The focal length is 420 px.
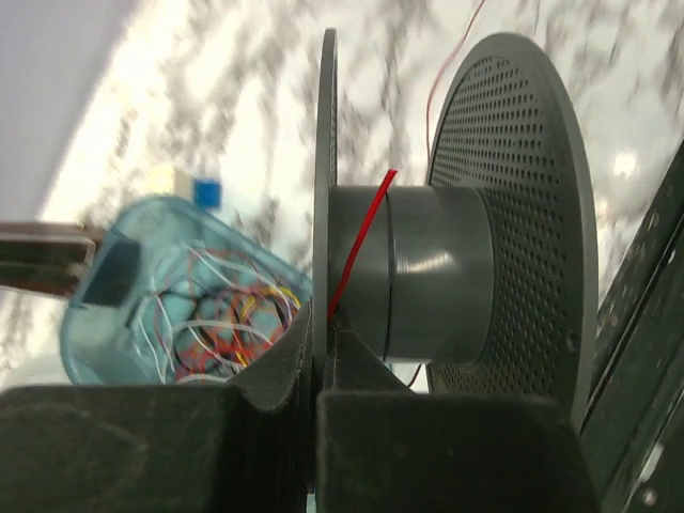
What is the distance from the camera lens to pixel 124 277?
1.750 feet

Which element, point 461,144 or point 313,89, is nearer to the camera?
point 461,144

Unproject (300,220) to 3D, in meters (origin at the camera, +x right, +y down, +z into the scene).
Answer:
(-0.053, -0.050, 0.510)

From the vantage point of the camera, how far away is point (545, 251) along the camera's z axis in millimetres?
125

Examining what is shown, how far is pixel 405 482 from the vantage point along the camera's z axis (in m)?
0.030

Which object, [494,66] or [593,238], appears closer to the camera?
[593,238]

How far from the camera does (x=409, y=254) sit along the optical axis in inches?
6.21

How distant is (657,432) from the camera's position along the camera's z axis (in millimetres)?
409

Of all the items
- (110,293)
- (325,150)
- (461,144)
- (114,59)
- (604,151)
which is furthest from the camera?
(114,59)

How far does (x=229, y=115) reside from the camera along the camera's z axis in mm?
542

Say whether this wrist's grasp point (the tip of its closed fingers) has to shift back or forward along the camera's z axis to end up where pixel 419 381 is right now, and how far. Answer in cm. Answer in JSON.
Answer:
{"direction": "forward", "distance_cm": 32.0}

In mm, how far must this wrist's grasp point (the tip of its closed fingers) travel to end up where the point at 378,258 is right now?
28

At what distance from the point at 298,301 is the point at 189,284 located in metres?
0.151

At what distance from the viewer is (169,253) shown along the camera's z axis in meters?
0.540

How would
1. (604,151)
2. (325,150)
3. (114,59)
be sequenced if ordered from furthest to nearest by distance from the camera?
(114,59) → (604,151) → (325,150)

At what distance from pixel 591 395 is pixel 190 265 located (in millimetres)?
482

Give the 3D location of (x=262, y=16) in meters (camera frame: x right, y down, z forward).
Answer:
(-0.107, -0.319, 0.540)

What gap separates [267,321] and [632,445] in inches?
15.95

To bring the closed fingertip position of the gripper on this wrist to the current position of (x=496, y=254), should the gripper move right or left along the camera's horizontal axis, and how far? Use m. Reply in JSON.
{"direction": "right", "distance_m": 0.063}

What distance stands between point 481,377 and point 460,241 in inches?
2.18

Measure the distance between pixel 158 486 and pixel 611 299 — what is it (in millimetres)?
493

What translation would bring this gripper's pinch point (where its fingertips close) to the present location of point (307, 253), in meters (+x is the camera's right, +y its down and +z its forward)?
(-0.039, -0.028, 0.357)

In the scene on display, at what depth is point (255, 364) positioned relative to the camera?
0.299 ft

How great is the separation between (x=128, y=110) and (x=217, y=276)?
27.5cm

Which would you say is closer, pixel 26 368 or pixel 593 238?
pixel 593 238

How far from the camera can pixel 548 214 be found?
12.4 cm

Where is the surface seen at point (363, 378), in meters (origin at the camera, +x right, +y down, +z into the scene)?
(0.004, 0.023, 0.083)
